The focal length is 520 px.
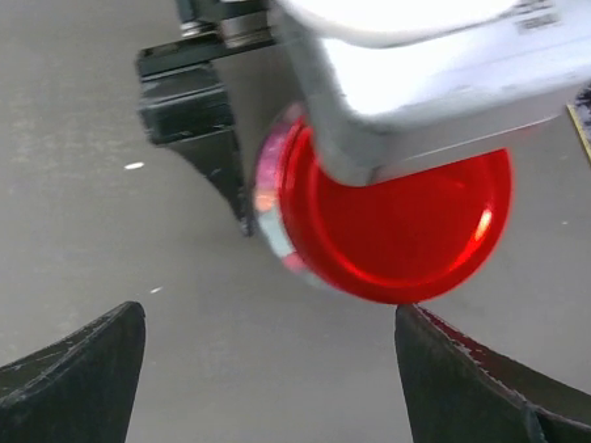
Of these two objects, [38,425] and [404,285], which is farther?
[404,285]

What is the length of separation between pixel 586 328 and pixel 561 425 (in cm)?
27.5

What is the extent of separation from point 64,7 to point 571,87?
0.230 m

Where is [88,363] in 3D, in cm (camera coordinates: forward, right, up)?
(10.2, -4.2, -2.9)

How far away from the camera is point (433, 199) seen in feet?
0.477

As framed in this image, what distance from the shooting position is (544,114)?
0.265 ft

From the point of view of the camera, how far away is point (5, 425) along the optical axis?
2.78 inches

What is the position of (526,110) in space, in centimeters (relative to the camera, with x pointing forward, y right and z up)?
(7.7, 3.4, 1.6)

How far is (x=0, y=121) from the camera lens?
233 mm

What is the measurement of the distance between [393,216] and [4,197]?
18.7 centimetres

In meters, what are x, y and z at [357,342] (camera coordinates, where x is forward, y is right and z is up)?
(0.275, 0.033, -0.065)

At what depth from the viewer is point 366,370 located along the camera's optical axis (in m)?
0.277

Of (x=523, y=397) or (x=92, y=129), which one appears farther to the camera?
(x=92, y=129)

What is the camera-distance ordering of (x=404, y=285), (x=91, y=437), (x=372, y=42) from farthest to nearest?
(x=404, y=285), (x=91, y=437), (x=372, y=42)

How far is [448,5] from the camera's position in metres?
0.068

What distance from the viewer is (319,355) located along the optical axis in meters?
0.271

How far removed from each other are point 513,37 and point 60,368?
0.301ft

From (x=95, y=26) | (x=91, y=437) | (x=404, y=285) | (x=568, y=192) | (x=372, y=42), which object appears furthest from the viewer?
(x=568, y=192)

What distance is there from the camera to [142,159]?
0.246 m

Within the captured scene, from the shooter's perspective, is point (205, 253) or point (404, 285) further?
point (205, 253)

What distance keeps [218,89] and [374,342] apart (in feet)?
0.629

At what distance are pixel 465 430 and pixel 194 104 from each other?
9.1 centimetres

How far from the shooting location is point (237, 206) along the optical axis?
7.99 inches
